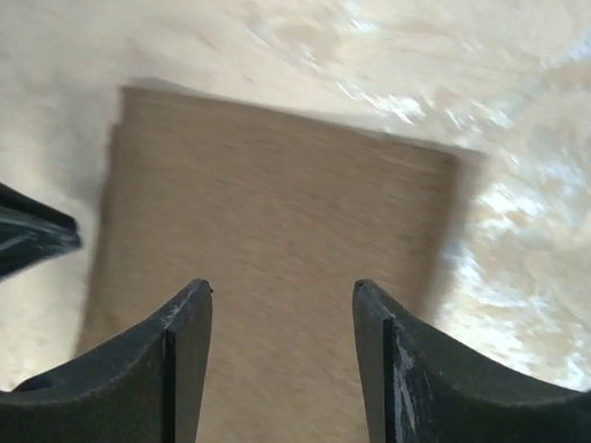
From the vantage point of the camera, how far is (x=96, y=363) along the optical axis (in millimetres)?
83

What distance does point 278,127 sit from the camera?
0.923 feet

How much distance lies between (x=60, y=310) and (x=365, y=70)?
1.076 ft

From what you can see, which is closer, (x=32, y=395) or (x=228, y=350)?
(x=32, y=395)

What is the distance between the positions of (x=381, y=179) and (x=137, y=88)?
0.623ft

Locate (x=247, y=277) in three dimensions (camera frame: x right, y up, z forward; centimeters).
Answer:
(-3.0, -3.4, 30.4)

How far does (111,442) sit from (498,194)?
0.199 metres

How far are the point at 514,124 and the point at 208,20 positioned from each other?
18.8 centimetres

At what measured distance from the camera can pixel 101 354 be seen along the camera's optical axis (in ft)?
0.294

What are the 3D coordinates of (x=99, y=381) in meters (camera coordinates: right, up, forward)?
(-0.029, -0.024, 0.072)

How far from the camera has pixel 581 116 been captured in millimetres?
202

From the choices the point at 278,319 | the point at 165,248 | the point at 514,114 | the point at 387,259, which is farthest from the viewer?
the point at 165,248

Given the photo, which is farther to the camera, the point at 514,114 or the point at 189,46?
the point at 189,46

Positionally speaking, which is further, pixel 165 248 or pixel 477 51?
pixel 165 248

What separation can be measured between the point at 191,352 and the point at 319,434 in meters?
0.201

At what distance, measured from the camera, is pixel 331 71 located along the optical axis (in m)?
0.261

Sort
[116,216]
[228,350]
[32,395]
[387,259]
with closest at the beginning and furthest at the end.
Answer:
[32,395]
[387,259]
[228,350]
[116,216]

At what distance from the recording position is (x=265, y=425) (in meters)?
0.307

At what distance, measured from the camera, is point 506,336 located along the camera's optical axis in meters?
0.224

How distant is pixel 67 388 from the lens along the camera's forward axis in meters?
0.068

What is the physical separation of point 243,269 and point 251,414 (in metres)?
0.094

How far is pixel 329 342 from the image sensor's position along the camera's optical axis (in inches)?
10.86

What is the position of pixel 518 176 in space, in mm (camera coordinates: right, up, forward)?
(96, 19, 217)
